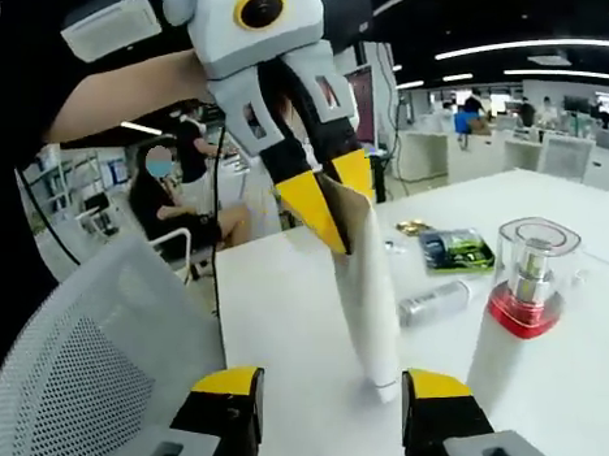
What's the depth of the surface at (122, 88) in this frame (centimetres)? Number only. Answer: 17.7
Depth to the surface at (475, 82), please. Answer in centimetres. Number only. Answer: 406.4
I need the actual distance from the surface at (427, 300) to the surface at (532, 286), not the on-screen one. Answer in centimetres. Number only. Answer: 19.1
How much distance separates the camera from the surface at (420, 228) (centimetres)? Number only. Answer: 52.0
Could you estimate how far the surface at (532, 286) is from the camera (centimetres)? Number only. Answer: 9.3
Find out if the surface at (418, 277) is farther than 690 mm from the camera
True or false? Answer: false
